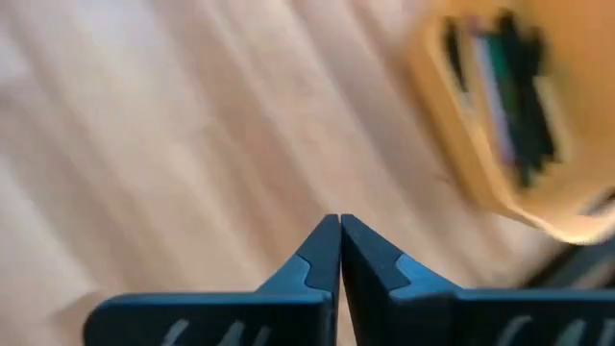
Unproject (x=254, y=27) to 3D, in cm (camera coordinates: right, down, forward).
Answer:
(-4.5, -11.1, 23.4)

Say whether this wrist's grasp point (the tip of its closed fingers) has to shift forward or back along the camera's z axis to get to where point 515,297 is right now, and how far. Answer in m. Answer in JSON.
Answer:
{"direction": "back", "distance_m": 0.074}

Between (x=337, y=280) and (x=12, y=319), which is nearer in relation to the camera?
(x=337, y=280)

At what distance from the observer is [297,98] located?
24.0cm

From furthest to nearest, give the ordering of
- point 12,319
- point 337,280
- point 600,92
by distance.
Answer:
point 600,92
point 12,319
point 337,280

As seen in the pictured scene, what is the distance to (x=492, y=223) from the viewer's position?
274 mm

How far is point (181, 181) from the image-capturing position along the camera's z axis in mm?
221

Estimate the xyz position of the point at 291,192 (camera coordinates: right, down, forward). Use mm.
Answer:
(-17, 14, 238)

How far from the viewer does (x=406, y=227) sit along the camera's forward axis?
257mm

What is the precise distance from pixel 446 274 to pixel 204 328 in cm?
26.8

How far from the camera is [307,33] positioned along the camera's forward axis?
0.243 meters

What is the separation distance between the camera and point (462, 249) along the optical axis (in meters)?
0.267

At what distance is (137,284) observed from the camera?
213mm

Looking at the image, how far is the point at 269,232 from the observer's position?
23.3 centimetres

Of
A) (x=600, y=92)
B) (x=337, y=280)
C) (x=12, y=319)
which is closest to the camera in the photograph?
(x=337, y=280)

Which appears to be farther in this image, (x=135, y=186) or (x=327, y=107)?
(x=327, y=107)

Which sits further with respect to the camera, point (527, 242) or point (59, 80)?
point (527, 242)

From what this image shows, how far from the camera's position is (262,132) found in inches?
9.22

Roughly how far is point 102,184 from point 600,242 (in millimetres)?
407

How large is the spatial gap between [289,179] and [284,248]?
0.052 meters

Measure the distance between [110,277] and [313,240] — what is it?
19.5 centimetres

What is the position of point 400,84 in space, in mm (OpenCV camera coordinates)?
(72, -75, 259)

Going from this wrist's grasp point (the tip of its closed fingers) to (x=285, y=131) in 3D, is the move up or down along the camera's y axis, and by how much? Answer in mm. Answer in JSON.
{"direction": "up", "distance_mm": 51}

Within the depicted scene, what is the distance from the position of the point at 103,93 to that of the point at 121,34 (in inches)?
1.72

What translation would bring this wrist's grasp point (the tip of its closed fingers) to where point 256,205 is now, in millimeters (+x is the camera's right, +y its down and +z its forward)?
(-53, 5, 123)

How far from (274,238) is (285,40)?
15.1 centimetres

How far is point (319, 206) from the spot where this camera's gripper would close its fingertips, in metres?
0.133
